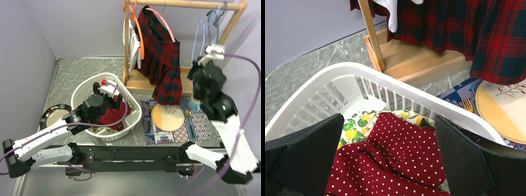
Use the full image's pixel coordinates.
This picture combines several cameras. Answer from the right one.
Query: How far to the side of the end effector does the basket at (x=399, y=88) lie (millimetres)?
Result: 14 millimetres right.
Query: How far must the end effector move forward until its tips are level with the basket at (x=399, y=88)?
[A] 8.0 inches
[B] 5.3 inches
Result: [B] 5.3 inches
